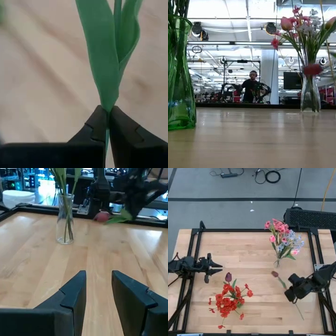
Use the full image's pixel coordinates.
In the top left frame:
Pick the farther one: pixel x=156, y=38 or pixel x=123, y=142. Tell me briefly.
pixel x=156, y=38
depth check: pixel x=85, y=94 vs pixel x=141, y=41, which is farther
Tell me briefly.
Pixel x=85, y=94, I'd say.
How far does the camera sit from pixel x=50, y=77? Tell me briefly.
The camera is 22.5 centimeters from pixel x=50, y=77.
